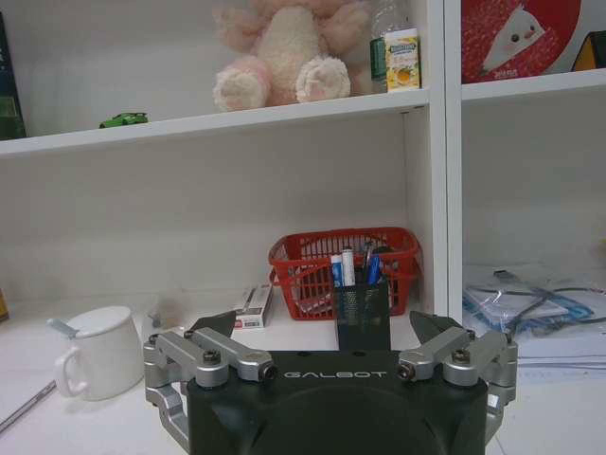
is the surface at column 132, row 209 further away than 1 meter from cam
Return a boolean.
False

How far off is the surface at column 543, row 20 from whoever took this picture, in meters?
About 0.560 meters

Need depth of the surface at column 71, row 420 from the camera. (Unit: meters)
About 0.451 meters

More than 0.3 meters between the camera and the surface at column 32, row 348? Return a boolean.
True

